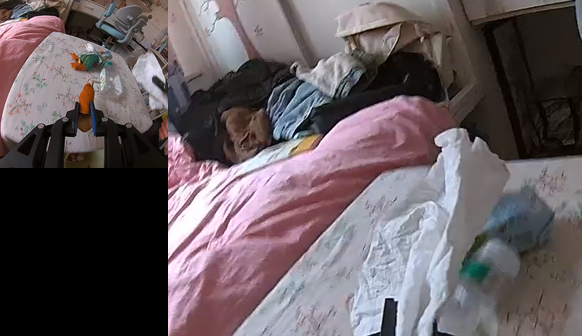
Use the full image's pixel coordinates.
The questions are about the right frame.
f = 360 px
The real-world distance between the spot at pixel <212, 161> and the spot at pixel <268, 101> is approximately 1.0 feet.
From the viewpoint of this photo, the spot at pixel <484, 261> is 0.8 feet away.
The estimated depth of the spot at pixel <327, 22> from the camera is 4.2 feet.
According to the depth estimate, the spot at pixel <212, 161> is 4.1 feet from the camera.
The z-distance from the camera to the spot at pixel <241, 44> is 5.0 feet.
